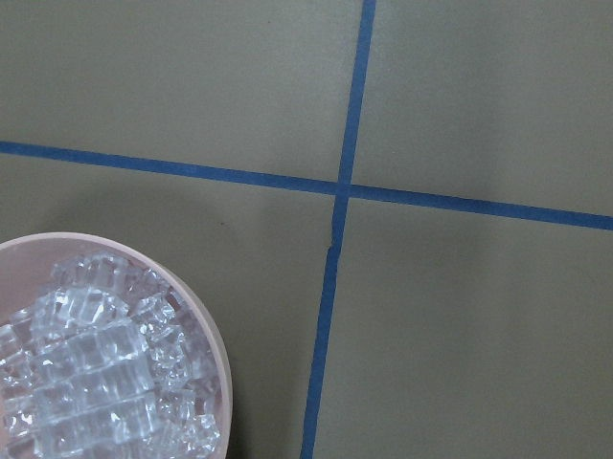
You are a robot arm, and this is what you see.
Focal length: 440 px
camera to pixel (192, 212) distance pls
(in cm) about 34.9 centimetres
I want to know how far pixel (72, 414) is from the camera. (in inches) about 11.3 inches
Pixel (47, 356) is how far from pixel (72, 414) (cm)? about 4.1 centimetres
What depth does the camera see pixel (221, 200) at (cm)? about 34.8 centimetres
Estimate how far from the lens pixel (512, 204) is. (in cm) about 33.0 centimetres
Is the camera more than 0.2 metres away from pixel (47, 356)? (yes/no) yes
